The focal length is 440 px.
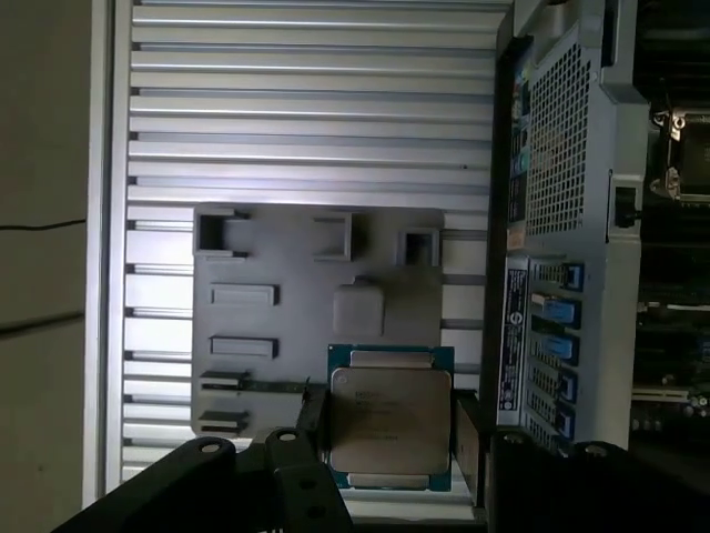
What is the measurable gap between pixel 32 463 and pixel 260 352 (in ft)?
4.460

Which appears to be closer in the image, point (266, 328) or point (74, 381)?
point (266, 328)

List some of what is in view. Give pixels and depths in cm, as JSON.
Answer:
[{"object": "cpu", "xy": [388, 428], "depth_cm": 15.5}]

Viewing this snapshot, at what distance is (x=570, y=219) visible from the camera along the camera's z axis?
0.253 meters

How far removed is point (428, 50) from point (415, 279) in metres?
0.199

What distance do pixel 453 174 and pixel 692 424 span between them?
11.23 inches

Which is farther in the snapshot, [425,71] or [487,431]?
[425,71]

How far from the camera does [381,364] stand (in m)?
0.159

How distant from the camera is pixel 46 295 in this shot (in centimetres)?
125.1

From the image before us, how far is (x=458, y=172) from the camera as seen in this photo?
1.254 feet

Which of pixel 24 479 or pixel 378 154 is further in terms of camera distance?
pixel 24 479

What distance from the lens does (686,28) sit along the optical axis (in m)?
0.346

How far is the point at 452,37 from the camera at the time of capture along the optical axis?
0.378m

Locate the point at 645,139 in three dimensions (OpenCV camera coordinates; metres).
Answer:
(0.139, -0.064, 0.209)

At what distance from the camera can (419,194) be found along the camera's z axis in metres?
0.384

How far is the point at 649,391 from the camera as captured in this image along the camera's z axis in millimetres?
351

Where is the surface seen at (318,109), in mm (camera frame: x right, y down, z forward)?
(-33, -143, 385)

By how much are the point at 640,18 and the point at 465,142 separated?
6.07 inches
